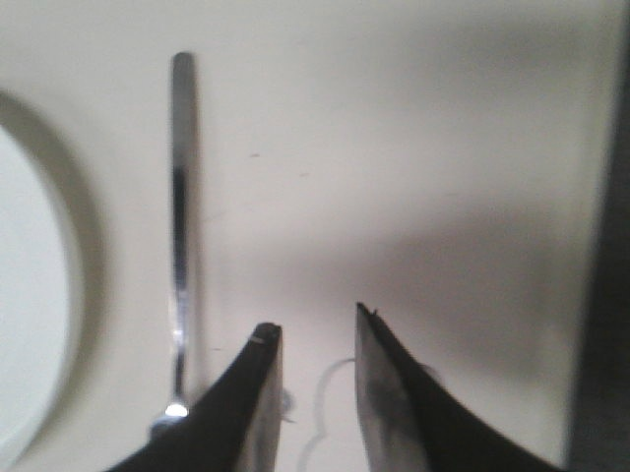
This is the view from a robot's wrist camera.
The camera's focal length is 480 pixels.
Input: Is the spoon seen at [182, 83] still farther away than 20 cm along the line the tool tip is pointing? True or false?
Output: false
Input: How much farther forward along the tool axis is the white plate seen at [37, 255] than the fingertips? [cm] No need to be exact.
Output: roughly 9 cm
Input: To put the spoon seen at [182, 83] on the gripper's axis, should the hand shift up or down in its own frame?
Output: up
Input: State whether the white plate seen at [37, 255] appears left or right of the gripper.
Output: left
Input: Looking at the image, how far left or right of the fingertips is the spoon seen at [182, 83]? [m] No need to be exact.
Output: left: 0.06 m
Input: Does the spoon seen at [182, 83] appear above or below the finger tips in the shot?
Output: above
